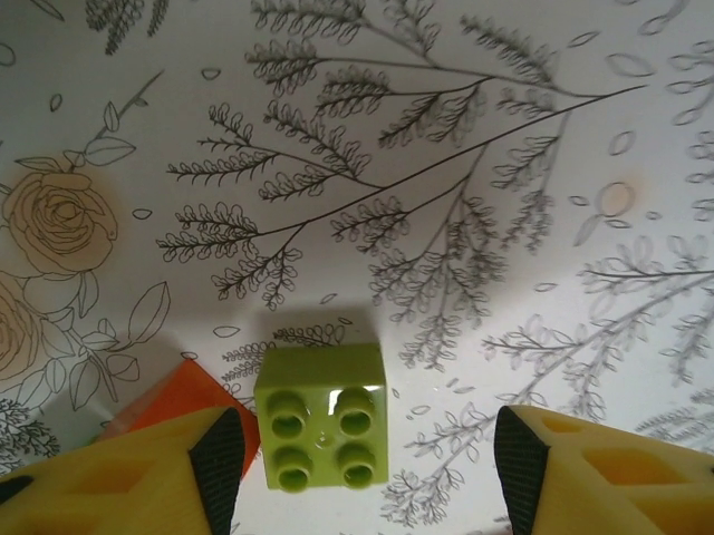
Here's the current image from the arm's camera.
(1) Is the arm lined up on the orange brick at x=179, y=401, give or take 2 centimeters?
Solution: No.
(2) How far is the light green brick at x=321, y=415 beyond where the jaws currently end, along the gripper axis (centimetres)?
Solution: About 0.9 centimeters.
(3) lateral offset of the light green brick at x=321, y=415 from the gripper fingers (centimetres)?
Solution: Left 1.1 centimeters.
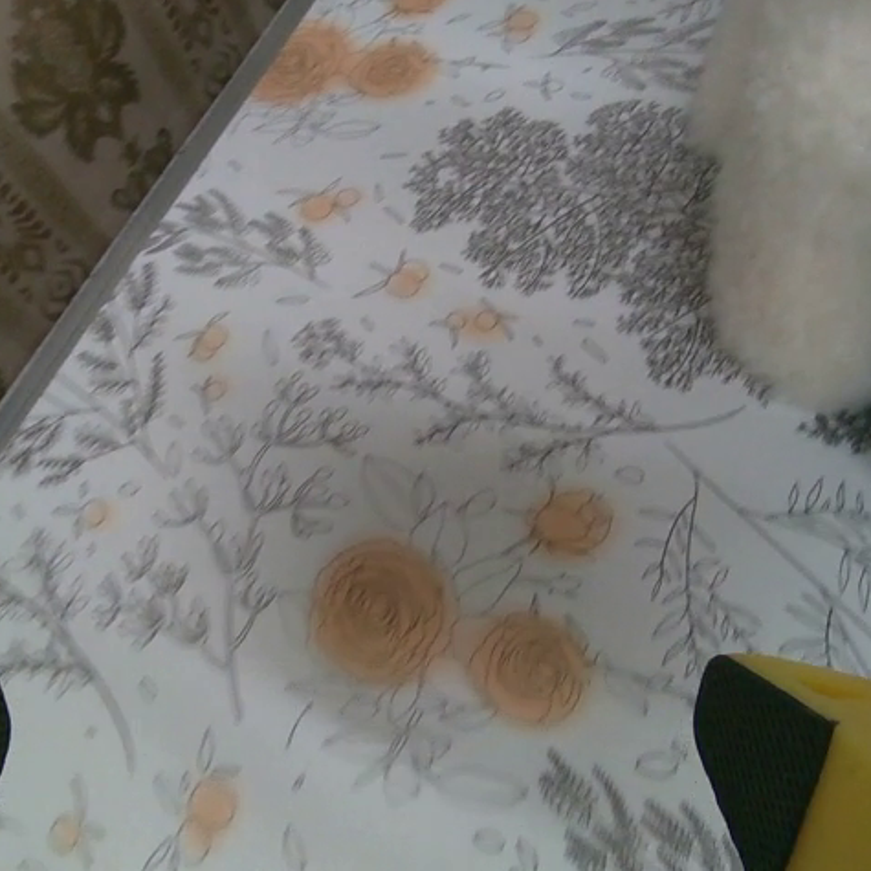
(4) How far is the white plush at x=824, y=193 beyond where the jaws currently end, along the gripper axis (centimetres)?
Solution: About 8.8 centimeters.
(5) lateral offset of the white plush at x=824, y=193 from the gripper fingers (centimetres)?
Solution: Right 10.2 centimeters.
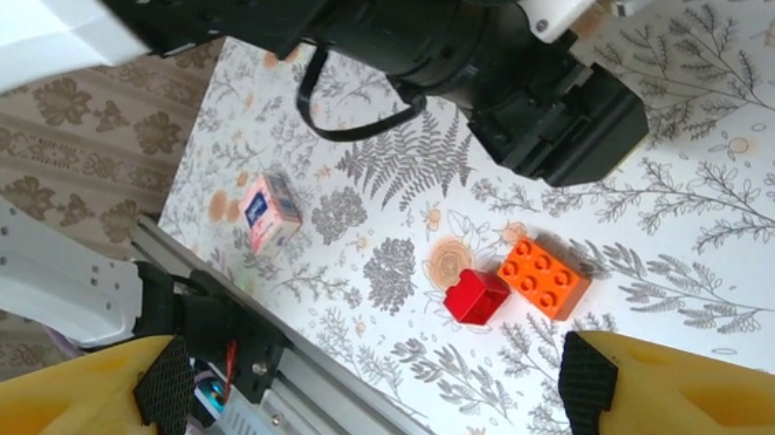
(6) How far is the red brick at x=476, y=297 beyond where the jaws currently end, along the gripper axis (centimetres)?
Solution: About 20.7 centimeters.
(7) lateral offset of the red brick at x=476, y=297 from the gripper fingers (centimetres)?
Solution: Right 7.0 centimeters.
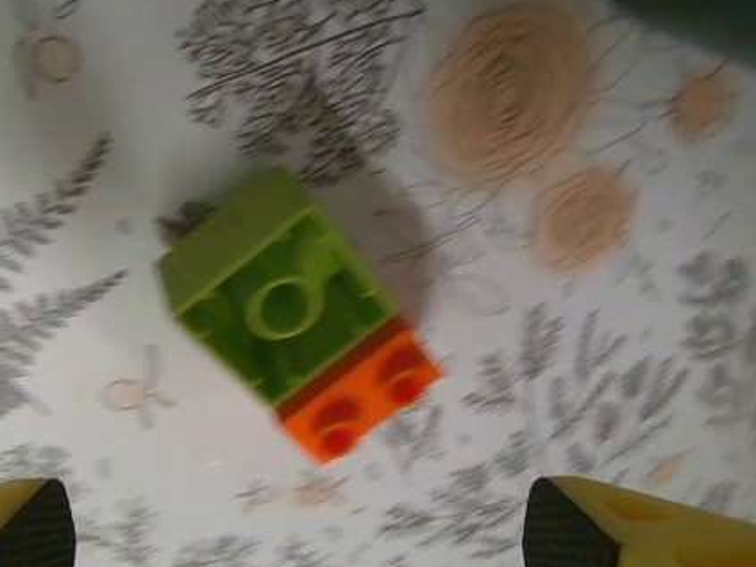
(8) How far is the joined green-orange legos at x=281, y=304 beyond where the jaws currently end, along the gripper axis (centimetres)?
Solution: About 4.4 centimeters.
